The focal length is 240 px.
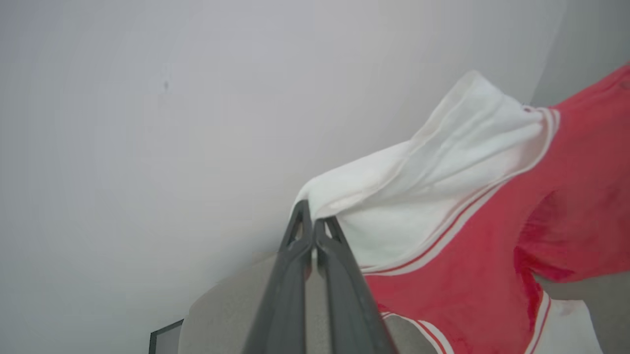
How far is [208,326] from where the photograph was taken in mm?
405

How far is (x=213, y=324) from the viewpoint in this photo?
1.330 ft

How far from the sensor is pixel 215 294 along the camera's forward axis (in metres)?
0.443
